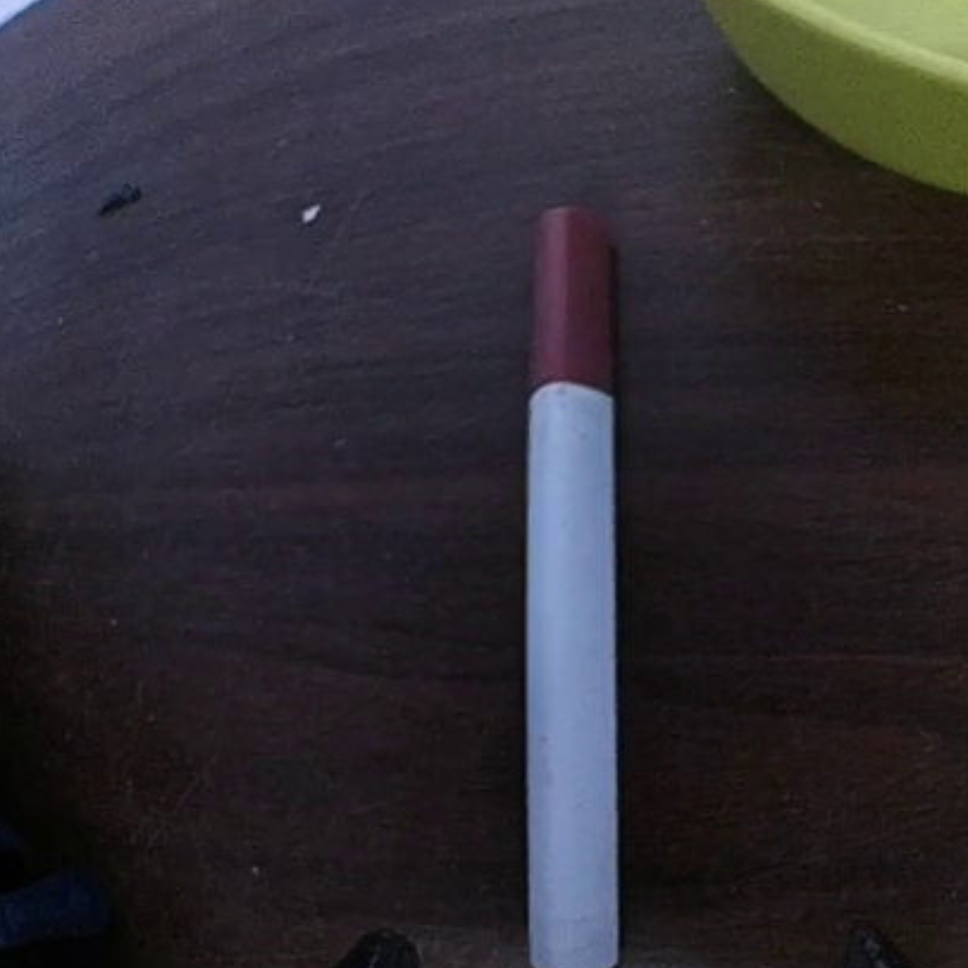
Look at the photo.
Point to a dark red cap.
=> x=575, y=306
